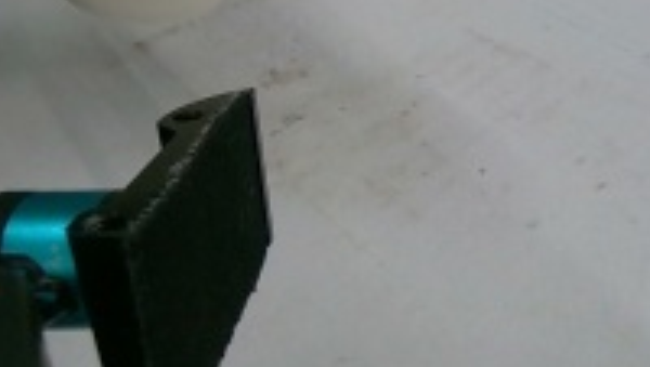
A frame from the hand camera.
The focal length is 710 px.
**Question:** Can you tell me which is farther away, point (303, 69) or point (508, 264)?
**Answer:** point (303, 69)

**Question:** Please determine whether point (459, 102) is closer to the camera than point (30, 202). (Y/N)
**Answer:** N

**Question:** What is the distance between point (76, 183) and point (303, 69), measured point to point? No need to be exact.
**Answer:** 10 centimetres

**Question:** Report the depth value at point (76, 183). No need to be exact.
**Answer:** 29 centimetres

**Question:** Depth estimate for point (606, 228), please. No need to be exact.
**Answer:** 23 centimetres

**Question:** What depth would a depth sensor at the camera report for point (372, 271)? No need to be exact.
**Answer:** 24 centimetres

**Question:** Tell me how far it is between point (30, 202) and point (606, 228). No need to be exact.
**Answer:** 19 centimetres

